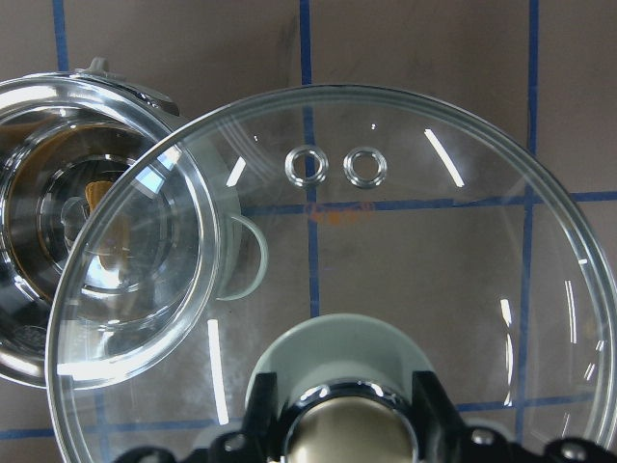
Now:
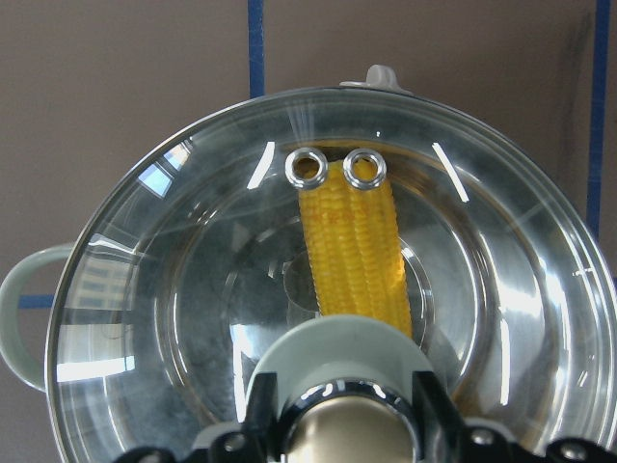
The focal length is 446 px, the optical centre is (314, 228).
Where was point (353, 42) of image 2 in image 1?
[129, 40]
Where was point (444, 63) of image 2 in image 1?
[195, 53]
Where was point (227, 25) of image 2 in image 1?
[41, 30]
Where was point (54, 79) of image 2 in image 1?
out of view
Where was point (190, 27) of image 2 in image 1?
[15, 32]
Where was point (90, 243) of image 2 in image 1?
out of view
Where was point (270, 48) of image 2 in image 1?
[72, 46]
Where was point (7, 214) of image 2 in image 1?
out of view
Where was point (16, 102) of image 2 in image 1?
out of view
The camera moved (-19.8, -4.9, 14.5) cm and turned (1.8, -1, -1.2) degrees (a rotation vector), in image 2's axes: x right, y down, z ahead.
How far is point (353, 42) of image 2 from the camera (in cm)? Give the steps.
Same point in image 1: (129, 40)
Lens distortion: small
Corrected for the turn = (129, 40) rotated by (-1.8, 1, 1.2) degrees = (144, 54)
Parallax in x = 144 - 353 = -209 px
Pixels from centre = 144 - 314 = -170 px
Depth = (focal length · move right - pixels from centre · move ahead) / parallax = (446 · (-19.8) - (-170) · 14.5) / (-209) = (-8830.8 - (-2465)) / (-209) = -6365.8 / (-209) = 30.5 cm
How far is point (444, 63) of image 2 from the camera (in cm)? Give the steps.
Same point in image 1: (195, 53)
Lens distortion: small
Corrected for the turn = (195, 53) rotated by (-1.8, 1, 1.2) degrees = (208, 67)
Parallax in x = 208 - 444 = -236 px
Pixels from centre = 208 - 314 = -106 px
Depth = (focal length · move right - pixels from centre · move ahead) / parallax = (446 · (-19.8) - (-106) · 14.5) / (-236) = (-8830.8 - (-1537)) / (-236) = -7293.8 / (-236) = 30.9 cm
